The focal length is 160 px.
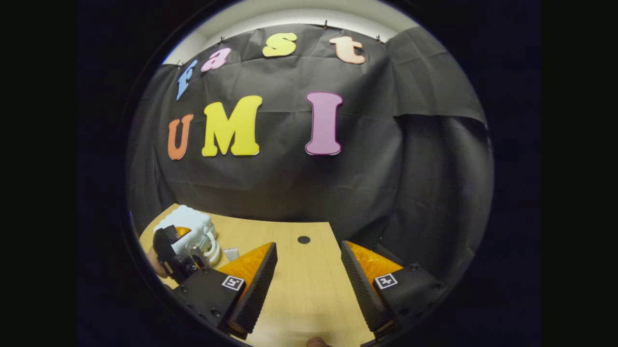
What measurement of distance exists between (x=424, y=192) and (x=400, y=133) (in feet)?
1.289

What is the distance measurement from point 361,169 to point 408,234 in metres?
0.529

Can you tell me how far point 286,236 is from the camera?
61.7 centimetres

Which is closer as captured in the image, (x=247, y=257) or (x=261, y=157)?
(x=247, y=257)

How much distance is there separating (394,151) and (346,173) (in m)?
0.318

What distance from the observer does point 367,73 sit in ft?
1.934

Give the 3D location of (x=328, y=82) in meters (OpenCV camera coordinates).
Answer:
(0.083, -0.514, 0.595)

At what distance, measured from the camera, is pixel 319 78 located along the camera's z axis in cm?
58.8

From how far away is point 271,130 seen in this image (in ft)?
2.010

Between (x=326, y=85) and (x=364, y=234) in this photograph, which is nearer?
(x=326, y=85)

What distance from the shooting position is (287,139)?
0.620 metres

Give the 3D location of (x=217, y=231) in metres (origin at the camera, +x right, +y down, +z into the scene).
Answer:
(-0.434, 0.286, 0.564)

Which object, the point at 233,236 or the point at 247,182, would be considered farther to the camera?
the point at 247,182

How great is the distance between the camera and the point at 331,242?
0.596m

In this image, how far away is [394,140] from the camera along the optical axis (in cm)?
72.3

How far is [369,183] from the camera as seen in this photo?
2.467 feet

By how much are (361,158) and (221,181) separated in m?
0.705
